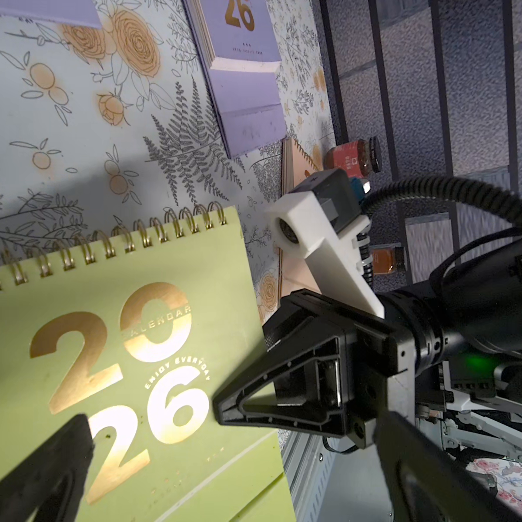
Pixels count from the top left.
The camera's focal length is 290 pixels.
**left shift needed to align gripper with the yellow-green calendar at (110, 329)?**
Yes

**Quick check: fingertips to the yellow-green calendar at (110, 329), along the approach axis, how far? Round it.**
About 0.04 m

